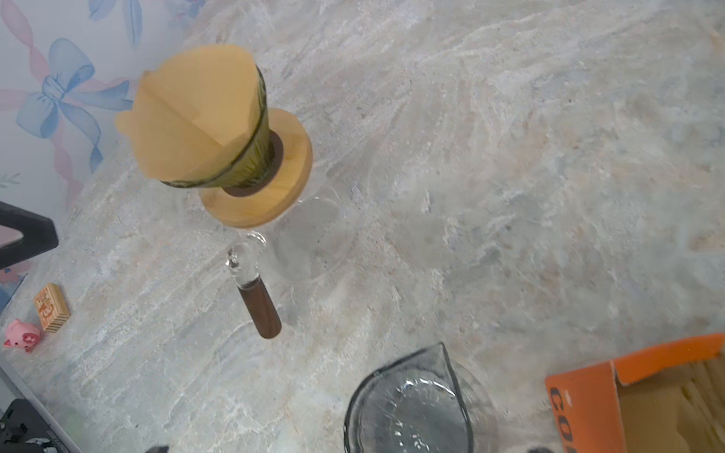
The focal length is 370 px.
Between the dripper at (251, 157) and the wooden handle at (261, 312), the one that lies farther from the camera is the wooden handle.
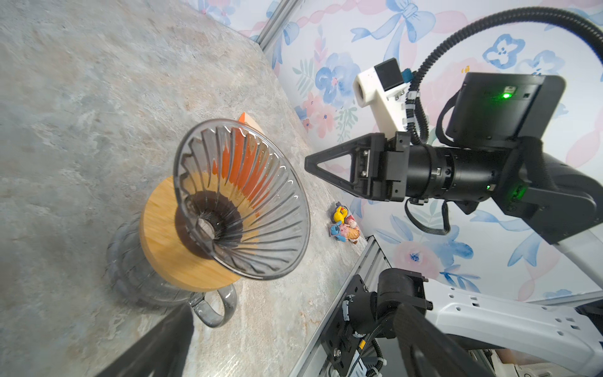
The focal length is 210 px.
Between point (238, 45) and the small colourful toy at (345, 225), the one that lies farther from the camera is point (238, 45).
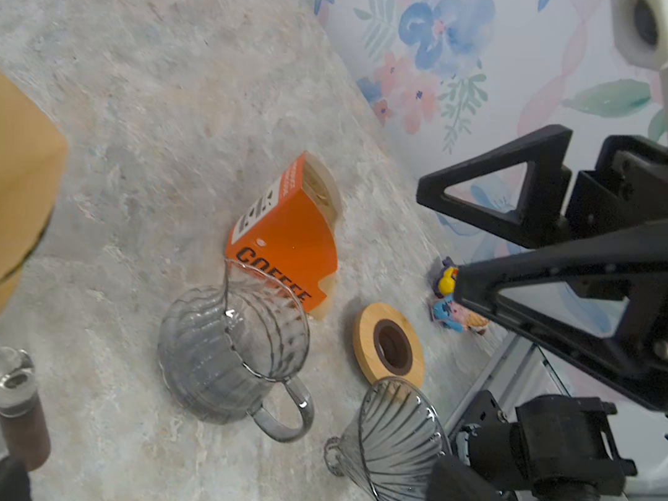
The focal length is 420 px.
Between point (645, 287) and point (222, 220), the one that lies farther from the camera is point (222, 220).
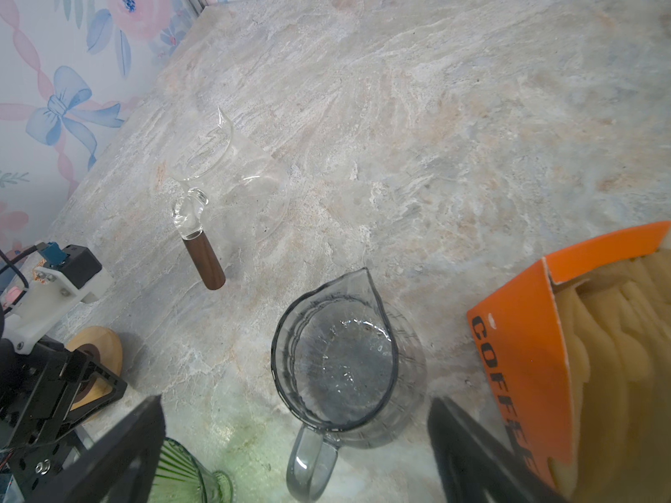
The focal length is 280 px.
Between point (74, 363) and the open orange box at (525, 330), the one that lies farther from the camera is point (74, 363).
